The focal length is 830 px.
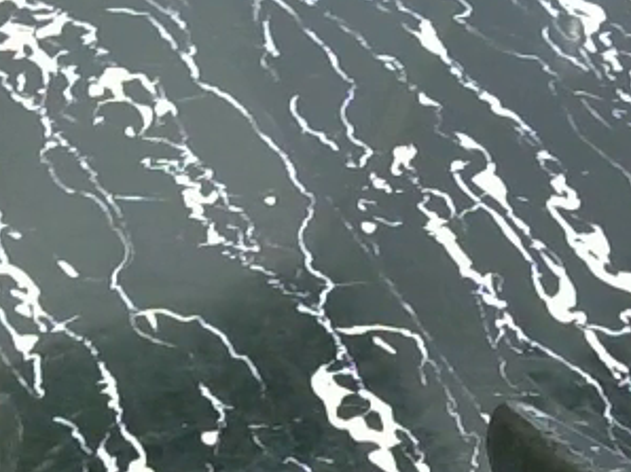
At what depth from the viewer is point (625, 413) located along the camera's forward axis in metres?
0.377

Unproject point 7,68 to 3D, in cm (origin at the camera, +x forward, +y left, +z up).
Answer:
(40.5, 15.1, 8.2)

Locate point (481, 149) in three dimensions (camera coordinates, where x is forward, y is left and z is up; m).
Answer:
(0.457, -0.089, 0.046)

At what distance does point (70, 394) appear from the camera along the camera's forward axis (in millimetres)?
312

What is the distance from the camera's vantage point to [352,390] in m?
0.346

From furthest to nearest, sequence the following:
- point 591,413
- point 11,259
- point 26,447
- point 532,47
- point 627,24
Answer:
point 627,24 → point 532,47 → point 591,413 → point 11,259 → point 26,447

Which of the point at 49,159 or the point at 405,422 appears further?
the point at 49,159

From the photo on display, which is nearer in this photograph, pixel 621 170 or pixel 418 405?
pixel 418 405

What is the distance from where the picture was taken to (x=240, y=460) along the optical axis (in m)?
0.314

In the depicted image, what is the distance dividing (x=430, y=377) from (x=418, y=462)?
41 mm

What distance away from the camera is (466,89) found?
19.04 inches

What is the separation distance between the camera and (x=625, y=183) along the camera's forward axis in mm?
471

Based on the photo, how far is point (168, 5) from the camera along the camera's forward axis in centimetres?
46.3

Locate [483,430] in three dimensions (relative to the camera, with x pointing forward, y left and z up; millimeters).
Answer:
(351, -72, -84)

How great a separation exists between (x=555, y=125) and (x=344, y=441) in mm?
245

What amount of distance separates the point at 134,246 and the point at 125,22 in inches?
5.77

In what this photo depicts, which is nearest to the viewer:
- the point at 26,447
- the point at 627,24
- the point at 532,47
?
the point at 26,447

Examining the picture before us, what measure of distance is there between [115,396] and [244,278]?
0.082 meters

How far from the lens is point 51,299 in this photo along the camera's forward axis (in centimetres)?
33.4

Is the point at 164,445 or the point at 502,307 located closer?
the point at 164,445

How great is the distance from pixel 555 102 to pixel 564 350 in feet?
0.561

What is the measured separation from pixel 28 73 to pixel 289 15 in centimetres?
15.3

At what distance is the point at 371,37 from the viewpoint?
0.491 m
